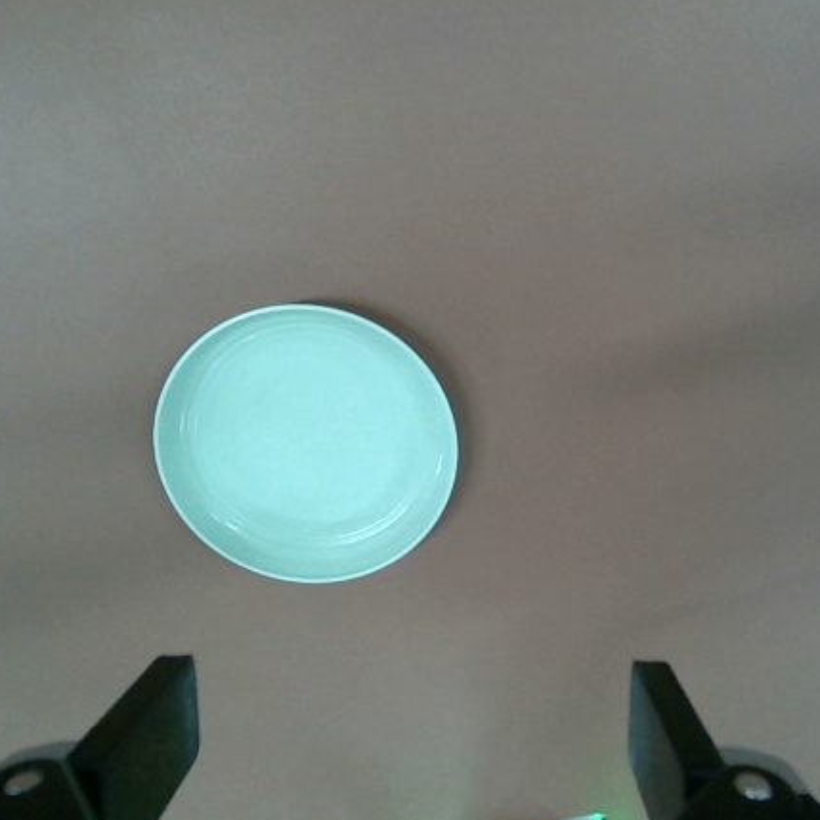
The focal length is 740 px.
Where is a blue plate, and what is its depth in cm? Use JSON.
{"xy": [304, 429], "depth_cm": 50.0}
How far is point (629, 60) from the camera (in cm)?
42.9
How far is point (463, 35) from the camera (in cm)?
42.2
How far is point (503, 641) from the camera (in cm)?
57.0
